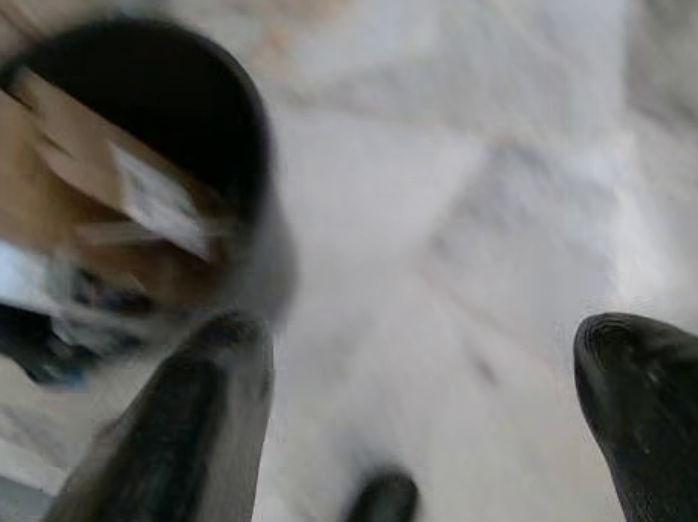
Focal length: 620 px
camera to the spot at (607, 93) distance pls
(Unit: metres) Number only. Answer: 0.742
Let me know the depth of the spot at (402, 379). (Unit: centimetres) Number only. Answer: 66.5
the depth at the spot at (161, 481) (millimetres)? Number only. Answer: 57
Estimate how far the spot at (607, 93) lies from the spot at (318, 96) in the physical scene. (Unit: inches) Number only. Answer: 13.8
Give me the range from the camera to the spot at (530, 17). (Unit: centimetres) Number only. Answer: 79.0
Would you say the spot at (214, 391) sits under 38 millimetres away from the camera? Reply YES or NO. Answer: NO
